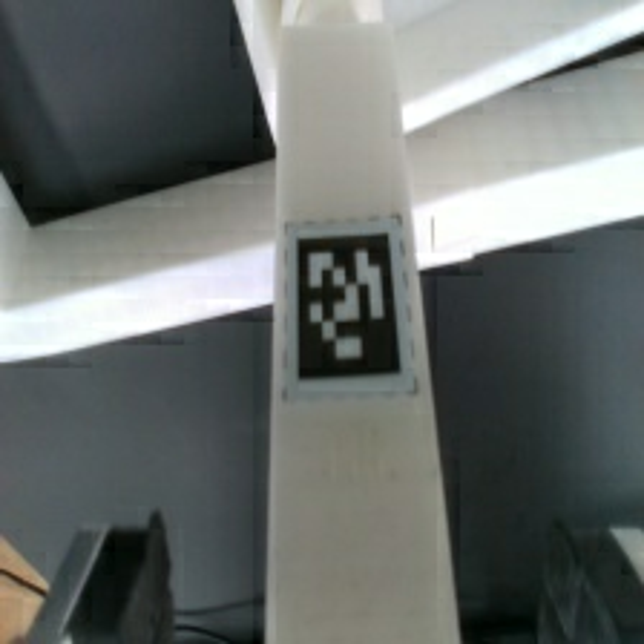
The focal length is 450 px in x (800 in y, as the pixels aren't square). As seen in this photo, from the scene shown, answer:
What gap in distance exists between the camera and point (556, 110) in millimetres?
177

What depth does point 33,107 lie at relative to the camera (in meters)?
0.191

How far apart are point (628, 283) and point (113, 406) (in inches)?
11.85

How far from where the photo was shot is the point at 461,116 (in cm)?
18.6

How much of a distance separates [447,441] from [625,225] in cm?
12.9

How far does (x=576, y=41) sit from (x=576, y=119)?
0.035m

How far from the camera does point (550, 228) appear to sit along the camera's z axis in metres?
0.179

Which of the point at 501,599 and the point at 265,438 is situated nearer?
the point at 265,438

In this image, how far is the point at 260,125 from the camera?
0.636 feet

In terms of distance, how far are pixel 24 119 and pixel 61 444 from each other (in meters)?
0.161

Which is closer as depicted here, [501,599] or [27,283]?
[27,283]

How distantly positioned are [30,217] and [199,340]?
89 millimetres

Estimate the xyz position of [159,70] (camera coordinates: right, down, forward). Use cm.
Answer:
(-6.7, -5.6, 18.3)

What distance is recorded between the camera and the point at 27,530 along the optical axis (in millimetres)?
371

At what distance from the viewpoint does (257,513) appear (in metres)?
0.355

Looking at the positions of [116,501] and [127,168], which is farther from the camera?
[116,501]

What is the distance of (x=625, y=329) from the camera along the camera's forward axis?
252 millimetres

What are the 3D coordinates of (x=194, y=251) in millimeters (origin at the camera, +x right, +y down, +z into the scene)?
(-56, -16, 192)

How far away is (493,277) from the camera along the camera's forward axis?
0.771 feet

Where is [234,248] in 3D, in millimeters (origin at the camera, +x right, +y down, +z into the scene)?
(-38, -16, 188)

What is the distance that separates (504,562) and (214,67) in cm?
33.3

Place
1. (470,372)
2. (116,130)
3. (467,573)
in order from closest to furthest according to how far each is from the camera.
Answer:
(116,130)
(470,372)
(467,573)

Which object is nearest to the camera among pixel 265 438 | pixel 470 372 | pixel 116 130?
pixel 116 130
